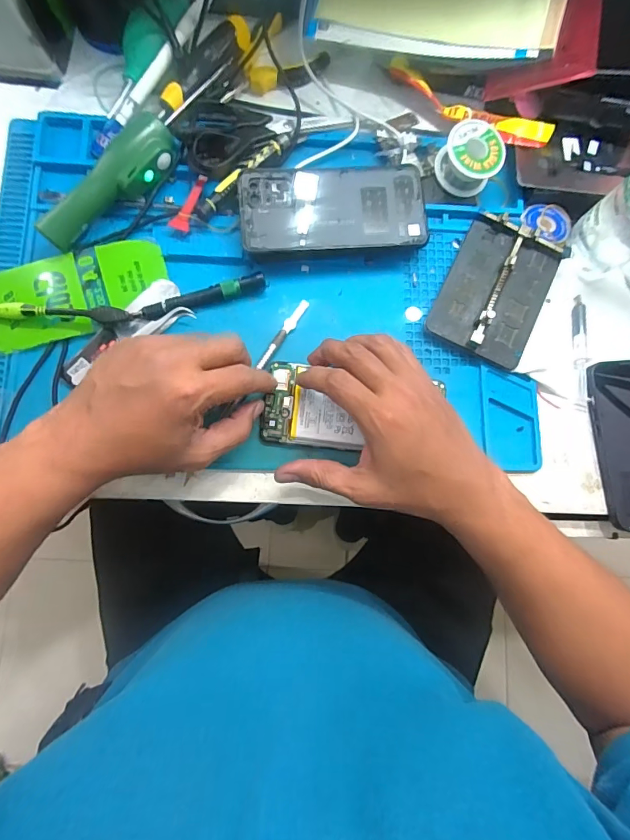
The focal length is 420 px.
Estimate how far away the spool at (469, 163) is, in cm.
38.2
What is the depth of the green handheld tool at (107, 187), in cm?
35.4
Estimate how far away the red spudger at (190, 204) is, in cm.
37.0
